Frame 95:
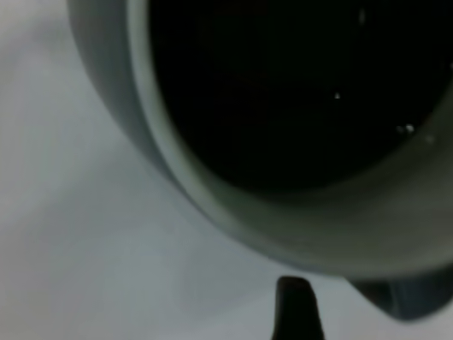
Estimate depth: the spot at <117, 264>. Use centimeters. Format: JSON {"answer_cm": 18.0}
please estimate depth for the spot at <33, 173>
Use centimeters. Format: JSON {"answer_cm": 16.1}
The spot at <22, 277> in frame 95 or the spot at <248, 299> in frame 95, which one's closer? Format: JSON {"answer": "spot at <22, 277> in frame 95"}
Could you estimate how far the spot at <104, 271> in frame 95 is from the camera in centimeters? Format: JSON {"answer_cm": 18.0}
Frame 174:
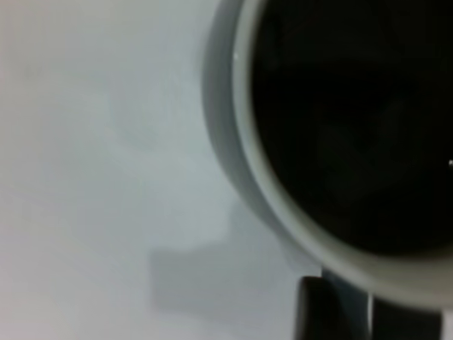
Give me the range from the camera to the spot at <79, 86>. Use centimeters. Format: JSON {"answer_cm": 17.9}
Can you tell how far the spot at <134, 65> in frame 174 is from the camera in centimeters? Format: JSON {"answer_cm": 17.8}
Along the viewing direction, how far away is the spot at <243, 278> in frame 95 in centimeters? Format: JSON {"answer_cm": 19.8}
